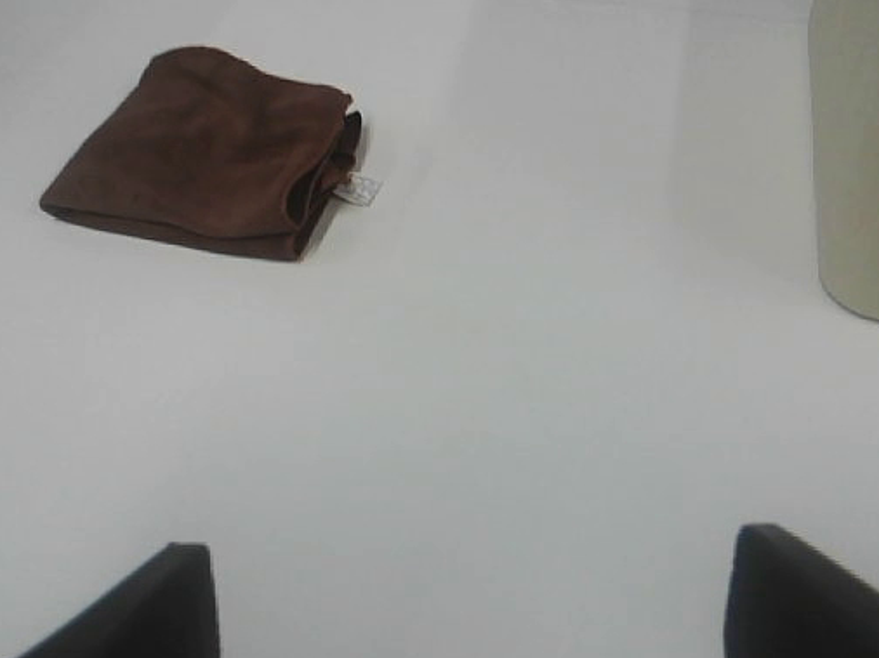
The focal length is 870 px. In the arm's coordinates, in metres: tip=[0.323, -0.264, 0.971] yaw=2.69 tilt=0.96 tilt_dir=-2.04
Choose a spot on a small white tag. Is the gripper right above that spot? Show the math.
Small white tag: at (360, 190)
Spot straight below the gripper: below the image
Offset right in the image ≈ -0.044 m
Offset up in the image ≈ 0.344 m
Image right, in the arm's axes = (cos(yaw), sin(yaw)) = (cos(2.69), sin(2.69)) = (-0.900, 0.436)
Image up, in the arm's axes = (-sin(yaw), cos(yaw)) = (-0.436, -0.900)
Move = offset right × image right + offset up × image up = -0.044 × (-0.900, 0.436) + 0.344 × (-0.436, -0.900) = (-0.110, -0.329) m
Goal = tip + move = (0.323, -0.264) + (-0.110, -0.329) = (0.213, -0.593) m
Distance to move = √((-0.110)² + (-0.329)²) = 0.347 m
Lined up (within 0.02 m)? 0.347 ≥ 0.02, so no
